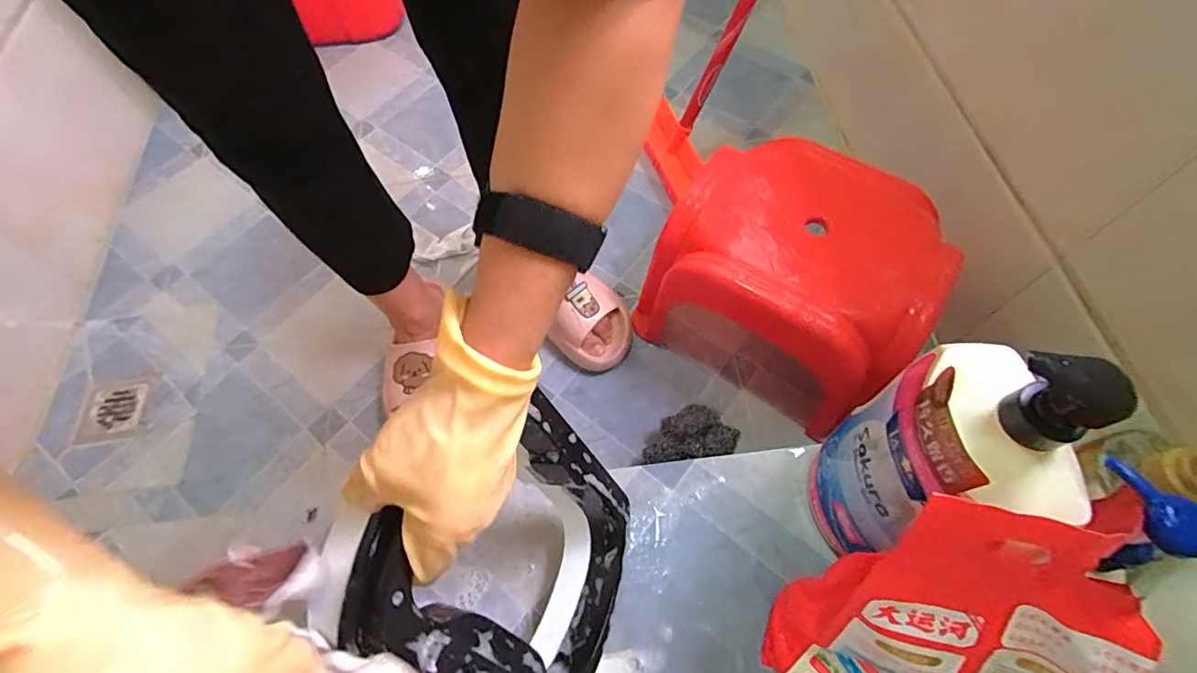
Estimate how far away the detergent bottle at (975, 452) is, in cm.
39.3
